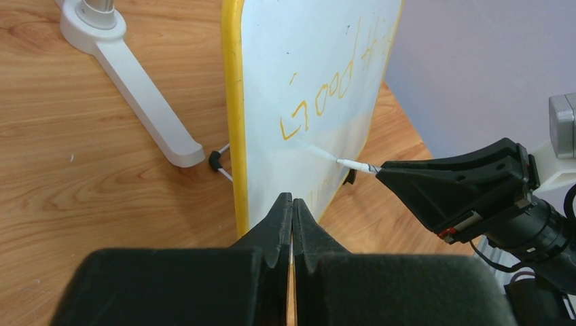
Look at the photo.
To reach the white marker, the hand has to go right.
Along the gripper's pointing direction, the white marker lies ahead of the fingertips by 12.8 centimetres.
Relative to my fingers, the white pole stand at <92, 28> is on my left.
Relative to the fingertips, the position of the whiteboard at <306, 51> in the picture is higher.
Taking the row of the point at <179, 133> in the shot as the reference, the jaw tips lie below it.
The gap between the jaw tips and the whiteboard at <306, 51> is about 8.3 centimetres.
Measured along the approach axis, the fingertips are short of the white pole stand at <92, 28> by 21.0 centimetres.
